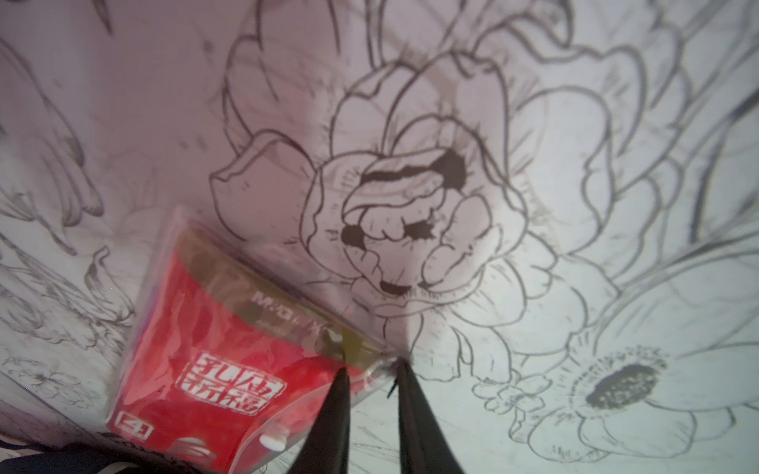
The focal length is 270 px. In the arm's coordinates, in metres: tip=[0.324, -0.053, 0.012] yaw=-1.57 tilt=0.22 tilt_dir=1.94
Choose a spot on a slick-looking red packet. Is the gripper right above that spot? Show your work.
Slick-looking red packet: at (214, 348)
Going straight down, the gripper lands at: (371, 374)
Offset right in the image: about -0.056 m
Offset up in the image: about 0.008 m
Image right, in the arm's axes = (cos(yaw), sin(yaw)) = (cos(-1.57), sin(-1.57)) = (0.001, -1.000)
Image up, in the arm's axes = (-sin(yaw), cos(yaw)) = (1.000, 0.001)
Move = offset right * image right + offset up * image up = -0.056 * (0.001, -1.000) + 0.008 * (1.000, 0.001) = (0.008, 0.056) m
Target = tip + move = (0.324, -0.053) + (0.008, 0.056) = (0.332, 0.003) m
Length of the move = sqrt(0.008^2 + 0.056^2) = 0.057 m
Lined up (within 0.02 m)? 0.057 >= 0.02, so no
